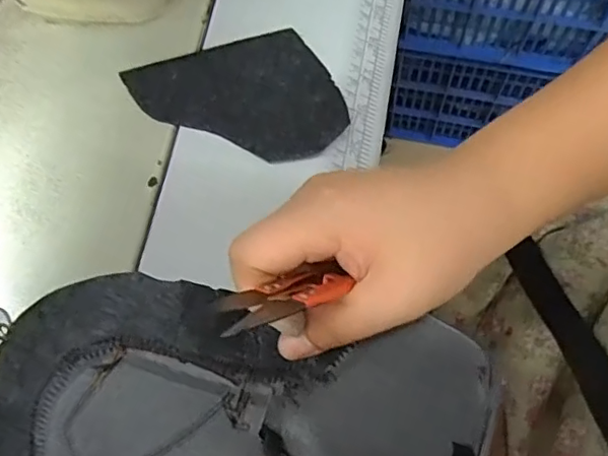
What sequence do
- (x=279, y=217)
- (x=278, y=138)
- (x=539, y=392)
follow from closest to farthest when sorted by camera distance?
(x=279, y=217), (x=278, y=138), (x=539, y=392)

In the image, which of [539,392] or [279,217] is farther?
[539,392]

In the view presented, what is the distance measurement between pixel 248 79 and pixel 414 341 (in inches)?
7.77

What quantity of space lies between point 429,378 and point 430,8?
0.647 metres

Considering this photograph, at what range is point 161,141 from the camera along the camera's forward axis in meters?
0.357

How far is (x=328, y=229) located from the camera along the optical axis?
0.234 meters

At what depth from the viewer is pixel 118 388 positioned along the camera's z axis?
0.253 metres

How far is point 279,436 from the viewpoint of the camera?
26.3 cm

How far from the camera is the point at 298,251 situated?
23.3cm

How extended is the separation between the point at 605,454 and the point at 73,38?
421 mm

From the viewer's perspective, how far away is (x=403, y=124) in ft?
3.493

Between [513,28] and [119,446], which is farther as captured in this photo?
[513,28]

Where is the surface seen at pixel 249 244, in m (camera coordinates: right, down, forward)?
(-0.022, 0.006, 0.235)

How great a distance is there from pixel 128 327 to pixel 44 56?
0.227 meters

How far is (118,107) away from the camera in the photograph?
365 millimetres

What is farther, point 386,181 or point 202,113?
point 202,113

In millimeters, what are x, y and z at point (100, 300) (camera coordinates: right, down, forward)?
(-86, 31, 250)

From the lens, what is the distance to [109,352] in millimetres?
252

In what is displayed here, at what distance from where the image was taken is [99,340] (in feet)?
0.824

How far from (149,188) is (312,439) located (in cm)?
17.3

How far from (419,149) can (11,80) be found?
33.15 inches

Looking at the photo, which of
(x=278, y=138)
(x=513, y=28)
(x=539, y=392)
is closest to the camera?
(x=278, y=138)

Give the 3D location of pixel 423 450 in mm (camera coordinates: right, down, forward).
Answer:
(51, 94, 257)
